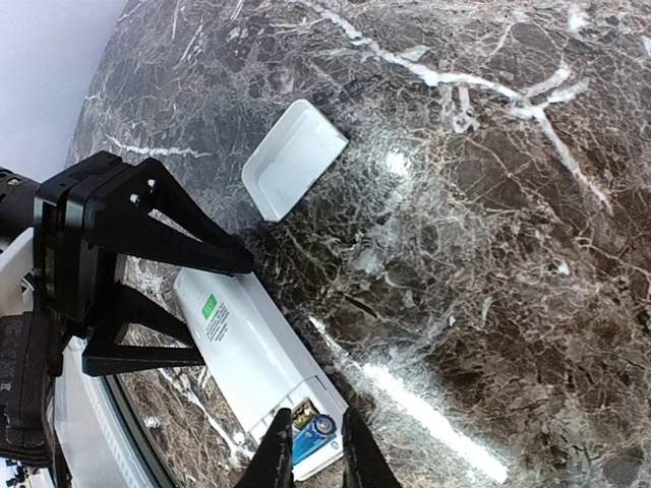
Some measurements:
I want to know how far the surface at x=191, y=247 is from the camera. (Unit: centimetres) around 14.8 cm
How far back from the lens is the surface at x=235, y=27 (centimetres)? around 22.5 cm
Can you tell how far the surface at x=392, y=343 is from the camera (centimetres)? around 13.4 cm
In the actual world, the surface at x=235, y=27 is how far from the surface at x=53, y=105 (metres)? around 0.569 m
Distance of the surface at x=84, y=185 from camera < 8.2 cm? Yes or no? no
